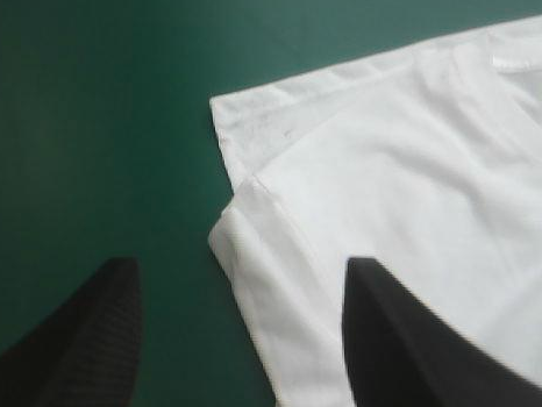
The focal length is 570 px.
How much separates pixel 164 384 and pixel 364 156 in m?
0.19

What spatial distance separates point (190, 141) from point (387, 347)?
0.33 meters

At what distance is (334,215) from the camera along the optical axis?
1.234ft

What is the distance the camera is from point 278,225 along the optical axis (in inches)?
14.65

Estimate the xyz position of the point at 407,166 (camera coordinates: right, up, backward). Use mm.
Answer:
(90, 25, -385)

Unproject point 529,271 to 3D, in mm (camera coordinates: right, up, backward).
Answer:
(154, -40, -362)

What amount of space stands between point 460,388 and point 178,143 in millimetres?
345

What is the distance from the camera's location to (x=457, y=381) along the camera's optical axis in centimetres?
7.7

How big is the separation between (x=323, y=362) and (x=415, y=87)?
194mm

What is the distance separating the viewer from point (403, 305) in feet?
0.32

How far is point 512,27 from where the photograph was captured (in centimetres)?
41.3

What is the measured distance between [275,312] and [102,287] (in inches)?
10.40

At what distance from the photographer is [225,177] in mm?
393

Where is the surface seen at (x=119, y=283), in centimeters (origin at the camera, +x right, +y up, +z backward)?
(-2.7, -1.4, -10.2)

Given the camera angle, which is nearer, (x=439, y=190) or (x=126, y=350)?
(x=126, y=350)

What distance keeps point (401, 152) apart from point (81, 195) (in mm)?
220

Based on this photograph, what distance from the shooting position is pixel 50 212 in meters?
0.39

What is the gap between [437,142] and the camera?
0.39 m

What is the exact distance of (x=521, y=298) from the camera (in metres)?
0.36

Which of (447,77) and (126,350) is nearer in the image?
(126,350)

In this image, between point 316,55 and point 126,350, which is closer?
point 126,350
